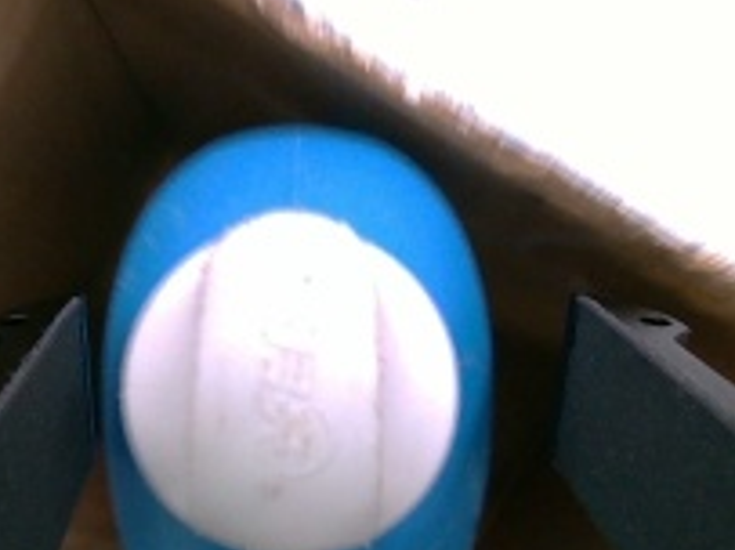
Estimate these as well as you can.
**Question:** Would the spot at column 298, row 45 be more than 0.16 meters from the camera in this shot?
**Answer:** no

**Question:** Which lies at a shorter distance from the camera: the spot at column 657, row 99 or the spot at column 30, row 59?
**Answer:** the spot at column 30, row 59

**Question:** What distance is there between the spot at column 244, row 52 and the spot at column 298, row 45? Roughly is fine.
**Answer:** 0.02 meters

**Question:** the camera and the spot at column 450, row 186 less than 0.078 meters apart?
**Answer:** no

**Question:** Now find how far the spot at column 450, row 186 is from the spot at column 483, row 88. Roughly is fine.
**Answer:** 0.16 meters

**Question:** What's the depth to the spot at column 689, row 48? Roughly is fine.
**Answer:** 0.29 meters

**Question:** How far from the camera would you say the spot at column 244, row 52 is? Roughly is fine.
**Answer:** 0.13 meters

